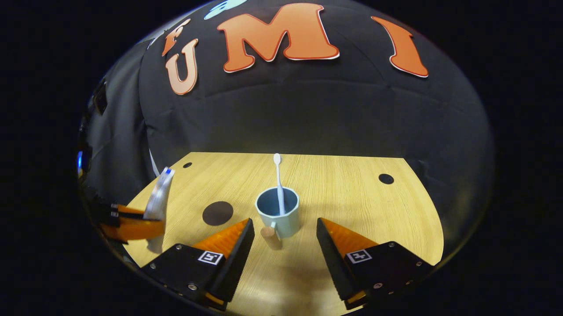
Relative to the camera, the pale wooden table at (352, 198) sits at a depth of 293 mm.
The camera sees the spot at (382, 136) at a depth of 348 mm.
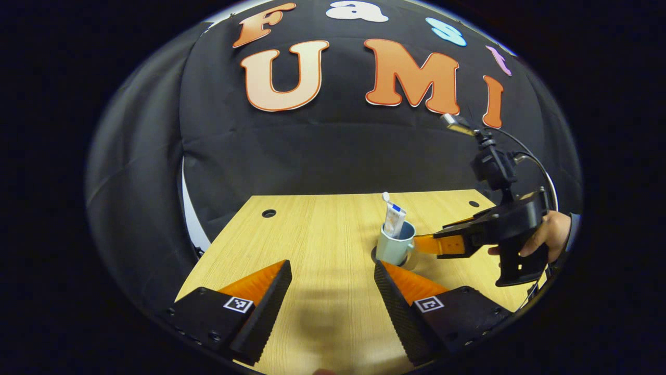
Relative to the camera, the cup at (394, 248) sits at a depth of 318 mm.
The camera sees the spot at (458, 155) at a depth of 582 mm.
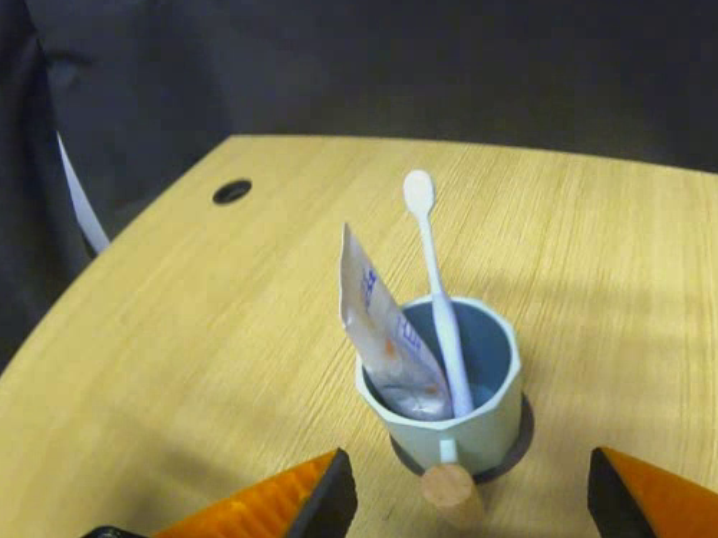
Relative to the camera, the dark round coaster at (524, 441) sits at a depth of 254 mm.
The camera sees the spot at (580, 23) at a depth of 312 mm.
